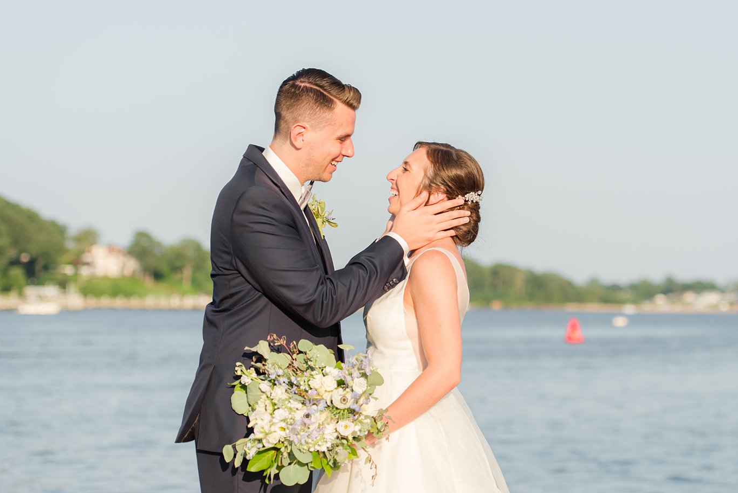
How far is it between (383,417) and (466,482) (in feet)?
2.26

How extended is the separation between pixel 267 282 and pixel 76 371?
37827 mm

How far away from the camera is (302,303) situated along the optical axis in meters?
3.45

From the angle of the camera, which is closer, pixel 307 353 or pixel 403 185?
pixel 307 353

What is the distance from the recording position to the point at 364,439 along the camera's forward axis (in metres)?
3.64

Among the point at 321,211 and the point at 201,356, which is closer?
the point at 201,356

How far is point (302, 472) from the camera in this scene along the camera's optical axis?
3435 mm

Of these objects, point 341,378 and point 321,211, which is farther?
point 321,211

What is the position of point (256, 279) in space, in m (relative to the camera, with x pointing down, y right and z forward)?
(0.13, -0.45, 3.60)

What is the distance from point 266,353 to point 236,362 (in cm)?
24

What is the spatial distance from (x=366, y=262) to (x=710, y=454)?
60.0 ft

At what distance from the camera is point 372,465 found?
4044mm

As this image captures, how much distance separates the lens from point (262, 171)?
12.3ft

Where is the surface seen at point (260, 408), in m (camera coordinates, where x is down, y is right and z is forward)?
(0.61, -0.41, 3.39)

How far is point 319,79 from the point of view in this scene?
3.76 meters

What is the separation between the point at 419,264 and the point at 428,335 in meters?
0.33

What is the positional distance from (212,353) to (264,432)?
48cm

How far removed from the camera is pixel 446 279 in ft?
12.8

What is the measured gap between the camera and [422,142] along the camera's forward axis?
4350 millimetres

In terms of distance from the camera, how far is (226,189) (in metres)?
3.75

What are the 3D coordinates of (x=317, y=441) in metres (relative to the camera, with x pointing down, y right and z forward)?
(0.72, -0.19, 3.34)
